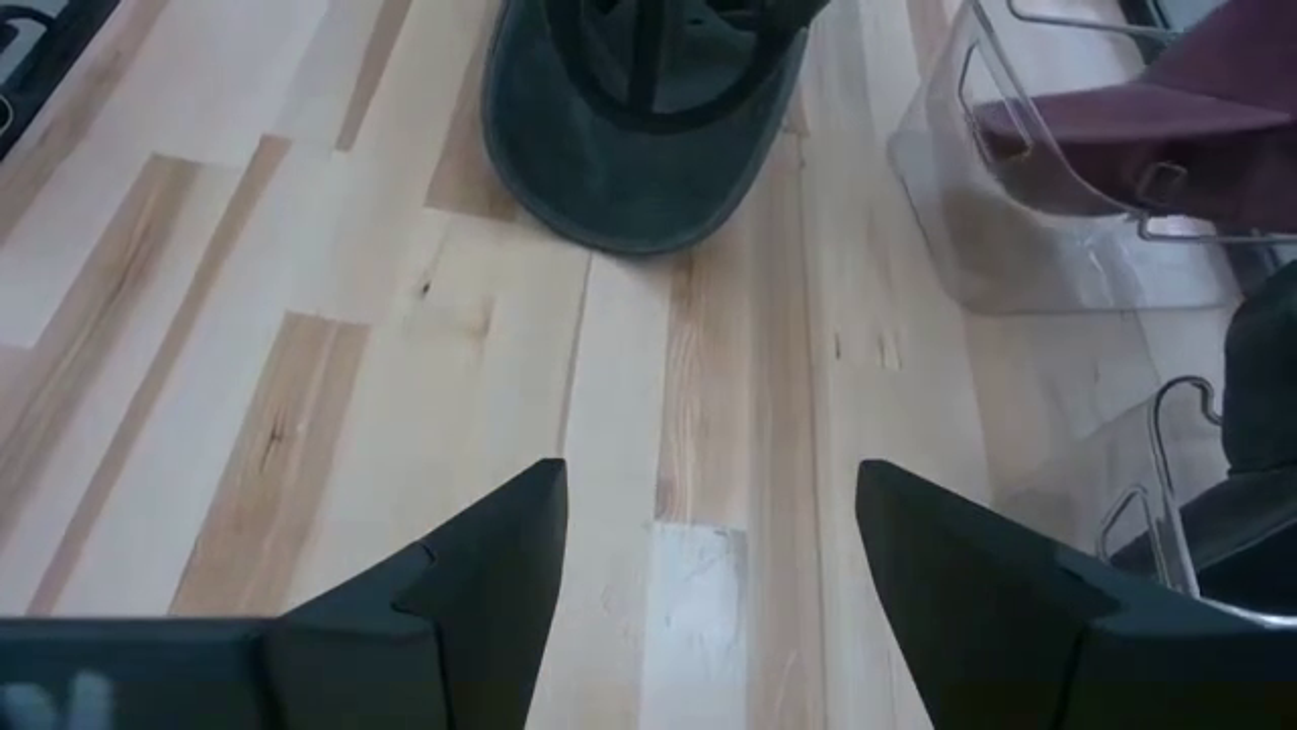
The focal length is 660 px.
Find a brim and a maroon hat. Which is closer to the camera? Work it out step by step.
Brim: pixel (637, 191), depth: about 35.3 cm
Maroon hat: pixel (1178, 140), depth: about 29.5 cm
Depths: 29.5 < 35.3
Closer to the camera: maroon hat
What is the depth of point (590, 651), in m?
0.26
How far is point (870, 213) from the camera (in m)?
0.41
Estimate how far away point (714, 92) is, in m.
0.38
